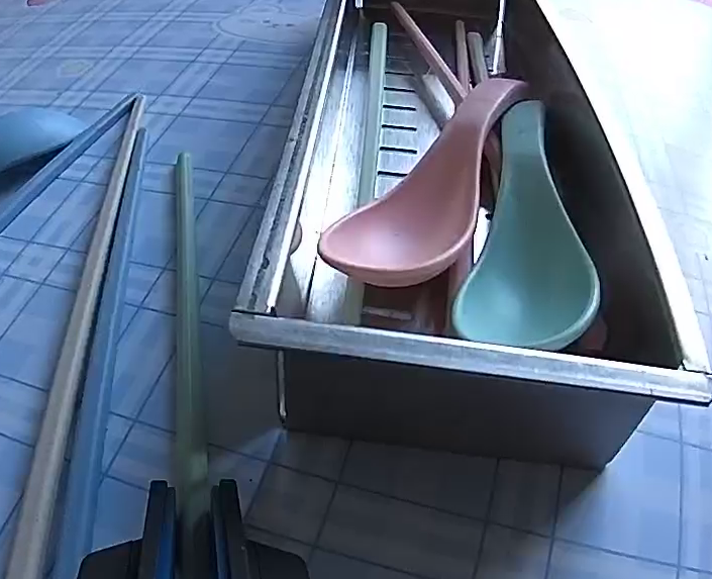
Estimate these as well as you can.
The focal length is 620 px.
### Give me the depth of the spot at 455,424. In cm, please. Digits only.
13

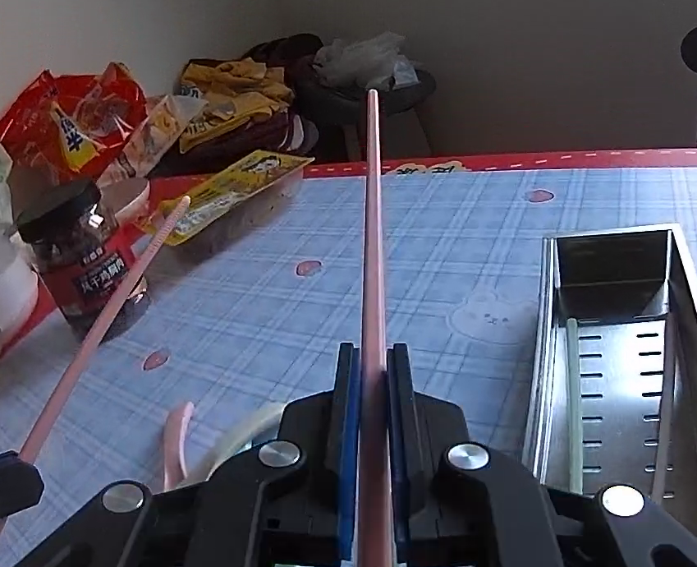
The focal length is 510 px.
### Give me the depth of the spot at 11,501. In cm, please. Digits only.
14

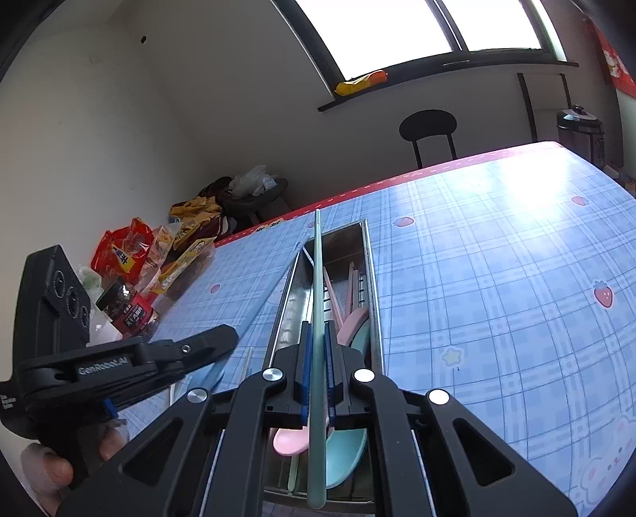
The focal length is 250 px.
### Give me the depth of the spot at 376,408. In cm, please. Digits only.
6

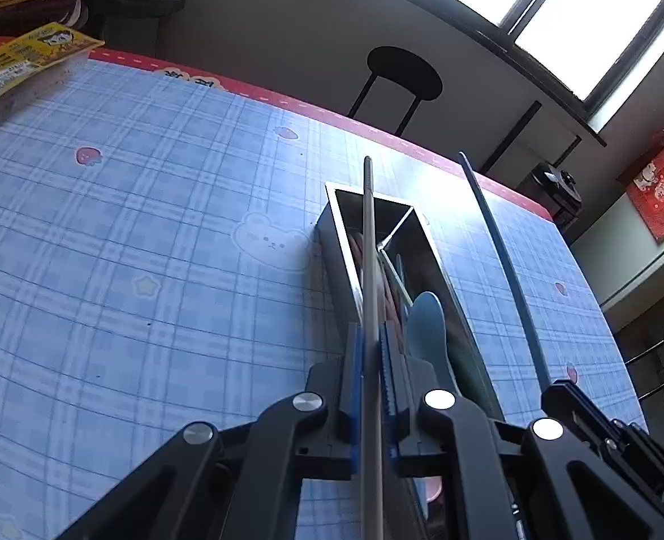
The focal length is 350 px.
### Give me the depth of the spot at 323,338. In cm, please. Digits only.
24

